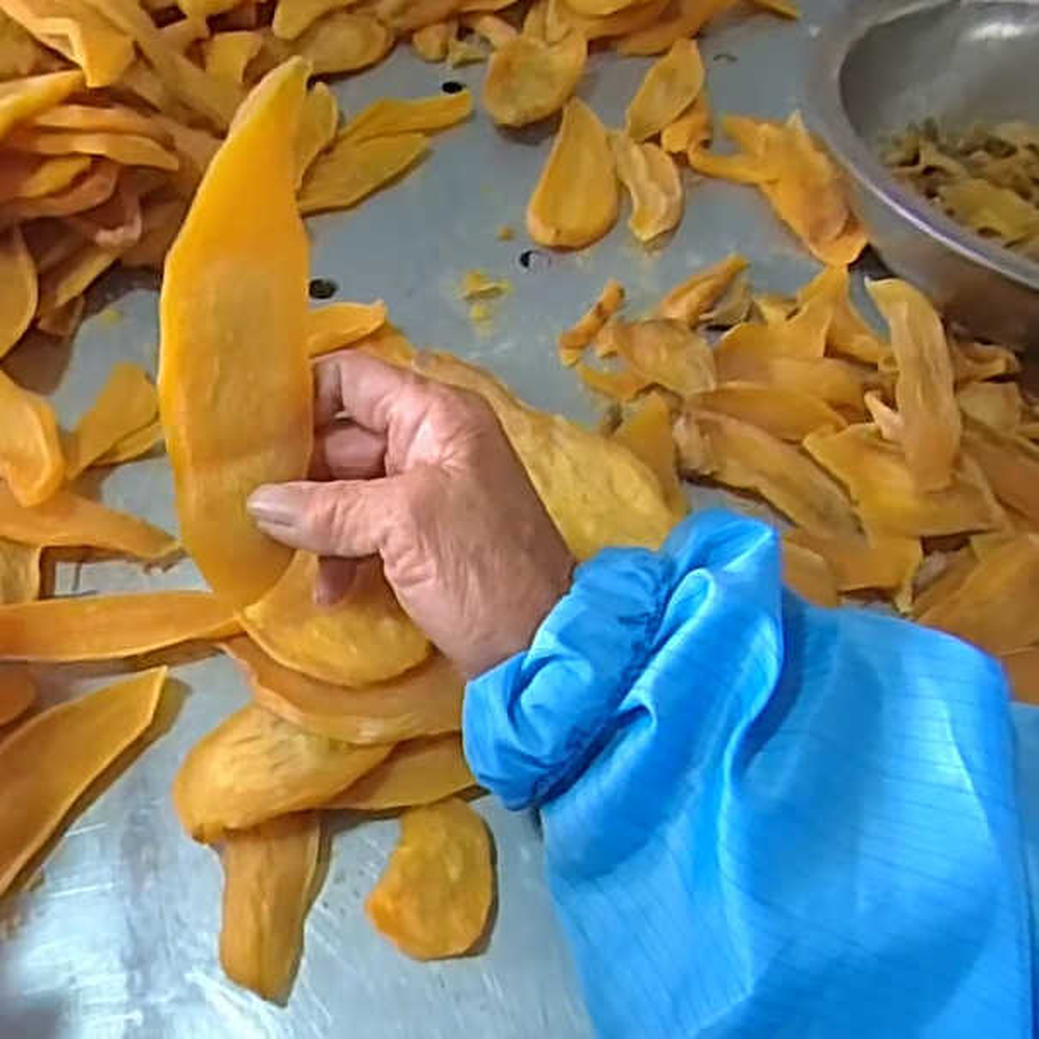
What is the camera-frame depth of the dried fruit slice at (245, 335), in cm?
28.8
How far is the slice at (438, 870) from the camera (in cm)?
30.0
